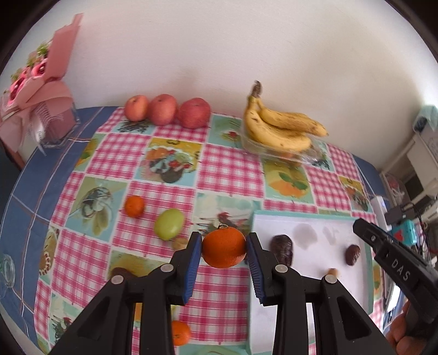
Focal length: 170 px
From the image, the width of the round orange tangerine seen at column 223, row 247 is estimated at three centimetres.
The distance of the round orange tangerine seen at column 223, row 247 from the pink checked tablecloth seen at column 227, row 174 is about twenty-one centimetres.
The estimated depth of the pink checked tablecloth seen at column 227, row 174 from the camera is thirty-one centimetres.
